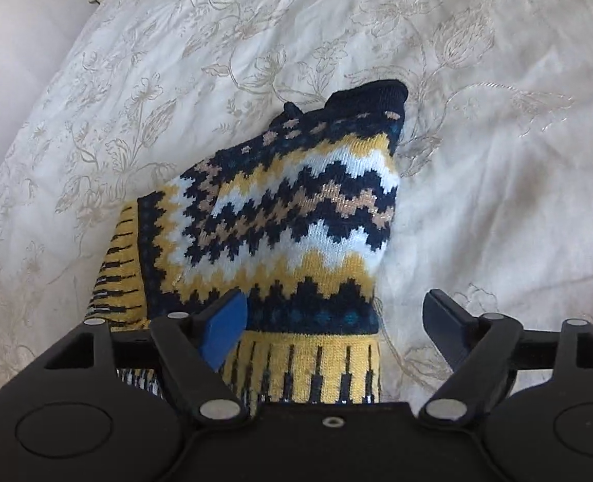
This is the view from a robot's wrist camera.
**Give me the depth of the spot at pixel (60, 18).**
Approximately 1.367m.

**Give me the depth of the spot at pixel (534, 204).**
Approximately 0.177m.

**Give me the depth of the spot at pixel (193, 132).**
Approximately 0.351m.

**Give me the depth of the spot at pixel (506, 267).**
Approximately 0.174m.

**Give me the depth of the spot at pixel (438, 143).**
Approximately 0.216m.

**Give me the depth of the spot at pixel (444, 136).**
Approximately 0.215m.

